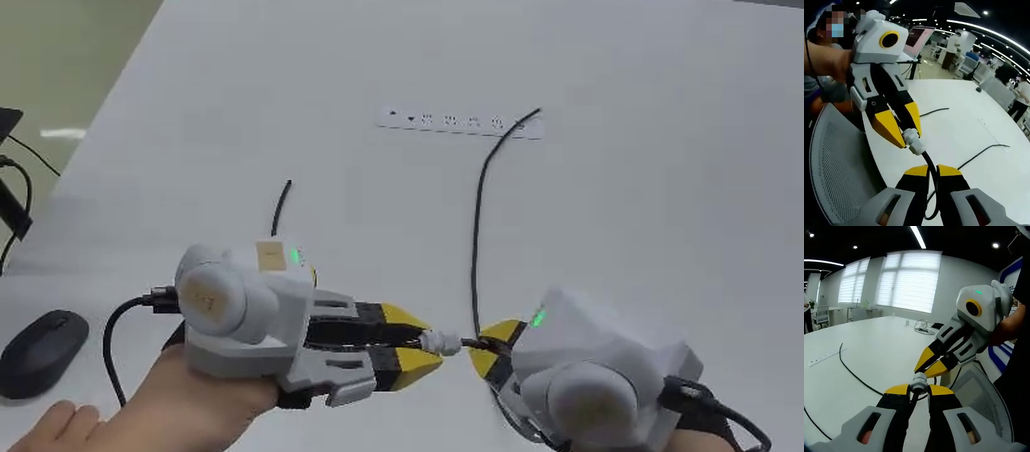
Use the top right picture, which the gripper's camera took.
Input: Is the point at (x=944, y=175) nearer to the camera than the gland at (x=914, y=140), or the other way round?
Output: The point at (x=944, y=175).
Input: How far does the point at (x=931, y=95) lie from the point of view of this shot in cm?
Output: About 58.8 centimetres.
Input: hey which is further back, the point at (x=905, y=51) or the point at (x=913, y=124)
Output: The point at (x=905, y=51).
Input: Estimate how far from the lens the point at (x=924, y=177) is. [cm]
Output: About 7.2 centimetres.
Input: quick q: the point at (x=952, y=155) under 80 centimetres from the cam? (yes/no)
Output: Yes.
